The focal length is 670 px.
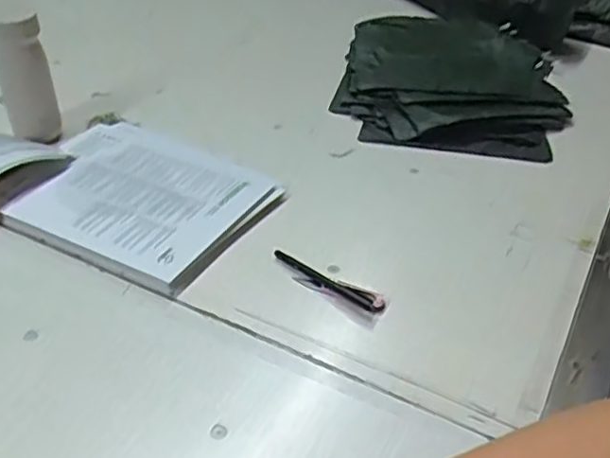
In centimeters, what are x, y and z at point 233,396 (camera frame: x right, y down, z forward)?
(-6.5, 15.2, 60.5)

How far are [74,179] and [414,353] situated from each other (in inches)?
18.98

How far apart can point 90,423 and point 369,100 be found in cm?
63.6

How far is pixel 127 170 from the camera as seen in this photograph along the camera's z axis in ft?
2.791

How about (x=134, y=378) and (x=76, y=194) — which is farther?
(x=76, y=194)

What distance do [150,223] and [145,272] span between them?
69mm

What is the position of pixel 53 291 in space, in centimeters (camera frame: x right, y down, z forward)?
(-26.3, 6.6, 70.2)

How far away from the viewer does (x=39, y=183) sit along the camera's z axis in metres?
0.833

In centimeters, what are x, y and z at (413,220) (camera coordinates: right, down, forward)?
(13.4, -1.0, 82.1)

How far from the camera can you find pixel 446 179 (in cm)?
88.5

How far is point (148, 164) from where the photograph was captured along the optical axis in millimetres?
853

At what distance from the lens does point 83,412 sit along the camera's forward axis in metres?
0.580

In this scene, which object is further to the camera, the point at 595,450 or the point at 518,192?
the point at 518,192

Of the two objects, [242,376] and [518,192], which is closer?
[242,376]

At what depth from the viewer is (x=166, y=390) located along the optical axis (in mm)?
604

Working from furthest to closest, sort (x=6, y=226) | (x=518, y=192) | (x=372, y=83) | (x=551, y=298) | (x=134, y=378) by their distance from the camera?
1. (x=372, y=83)
2. (x=518, y=192)
3. (x=6, y=226)
4. (x=551, y=298)
5. (x=134, y=378)

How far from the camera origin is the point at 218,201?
31.48 inches

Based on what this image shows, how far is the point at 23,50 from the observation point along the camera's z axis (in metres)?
0.858

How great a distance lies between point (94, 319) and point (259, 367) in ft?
0.582

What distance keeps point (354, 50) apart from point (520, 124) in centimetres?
31.7

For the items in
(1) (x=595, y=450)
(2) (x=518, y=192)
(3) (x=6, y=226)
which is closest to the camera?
(1) (x=595, y=450)

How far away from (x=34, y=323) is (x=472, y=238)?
492mm

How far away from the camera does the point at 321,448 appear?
572 millimetres
